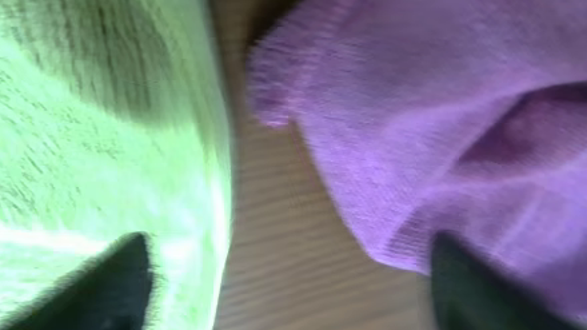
[request] What is the lateral distance, with direction, from the gripper tips to the purple cloth seen at 502,95? A rough figure will do. Answer in a sentence.
[reply] The lateral offset of the purple cloth seen at 502,95 from the gripper fingertips is 8 centimeters right.
[request] How far in front of the end effector tip, along its axis, is the purple cloth seen at 502,95? A rough figure will do. Answer in a sentence.
[reply] The approach-axis offset between the TCP and the purple cloth seen at 502,95 is 7 centimeters.
